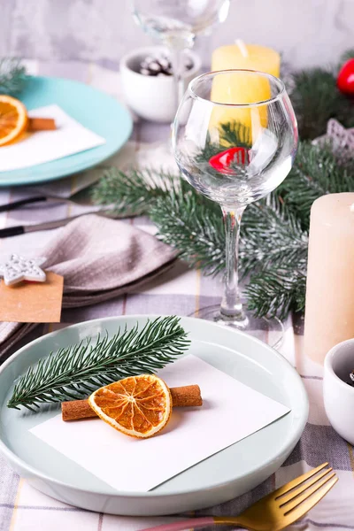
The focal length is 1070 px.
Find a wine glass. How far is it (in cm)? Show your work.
Location: (236, 163)
Edges: (234, 70), (239, 327)
Span in pixels = √((239 - 234)² + (327 - 70)²) = 257 px
Physical span ≈ 20.3 cm
Distance = focal length × physical span / span in pixels = 1070 × 20.3 / 257 = 84.5 cm
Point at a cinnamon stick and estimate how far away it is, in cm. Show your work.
Location: (176, 394)
Edges: (61, 411), (201, 396)
Span in pixels = √((201 - 61)² + (411 - 396)²) = 141 px
Physical span ≈ 10.4 cm
Distance = focal length × physical span / span in pixels = 1070 × 10.4 / 141 = 78.9 cm
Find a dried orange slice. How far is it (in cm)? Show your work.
Location: (134, 404)
Edges: (88, 403), (171, 407)
Span in pixels = √((171 - 88)² + (407 - 403)²) = 83 px
Physical span ≈ 6.0 cm
Distance = focal length × physical span / span in pixels = 1070 × 6.0 / 83 = 77.3 cm
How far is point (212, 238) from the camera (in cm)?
101.9
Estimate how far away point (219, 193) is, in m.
0.857
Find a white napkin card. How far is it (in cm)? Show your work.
Location: (175, 439)
Edges: (67, 457), (287, 407)
Span in pixels = √((287 - 67)² + (457 - 407)²) = 226 px
Physical span ≈ 16.2 cm
Distance = focal length × physical span / span in pixels = 1070 × 16.2 / 226 = 76.7 cm
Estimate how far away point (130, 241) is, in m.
1.020
